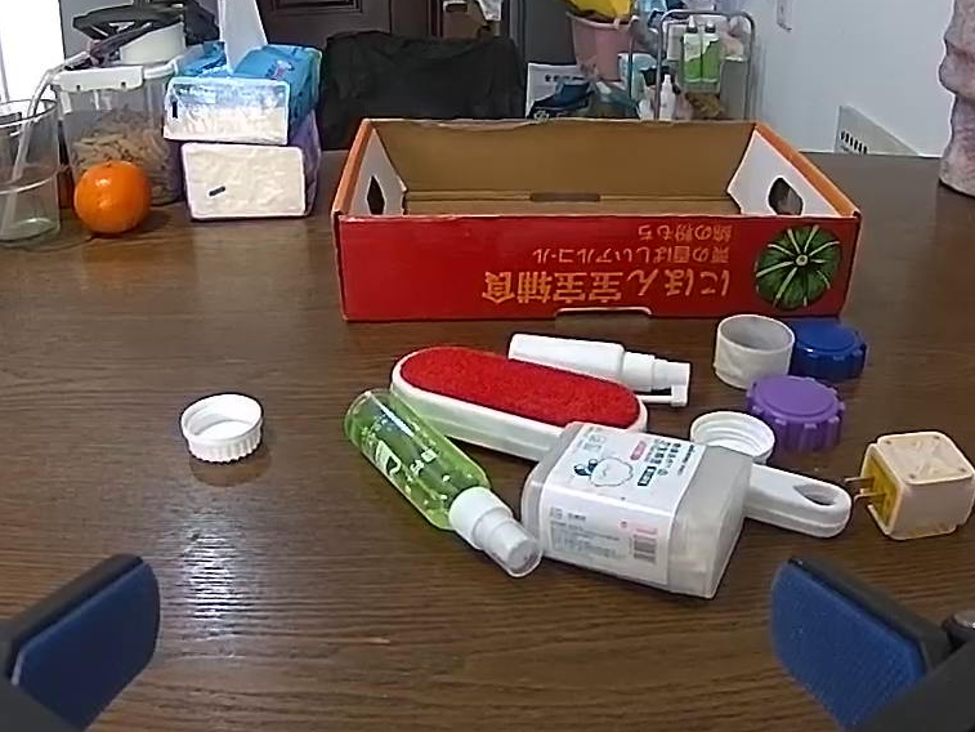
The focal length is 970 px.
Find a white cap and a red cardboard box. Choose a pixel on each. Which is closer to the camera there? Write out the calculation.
White cap: pixel (483, 516), depth: about 39.1 cm
Red cardboard box: pixel (676, 242), depth: about 57.4 cm
Depths: 39.1 < 57.4
Answer: white cap
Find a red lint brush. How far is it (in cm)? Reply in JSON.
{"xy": [483, 400], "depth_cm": 46.4}
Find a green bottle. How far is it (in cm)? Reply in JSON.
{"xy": [390, 434], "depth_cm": 43.9}
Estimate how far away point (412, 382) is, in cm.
48.0
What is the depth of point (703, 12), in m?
2.370
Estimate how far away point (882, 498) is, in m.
0.403
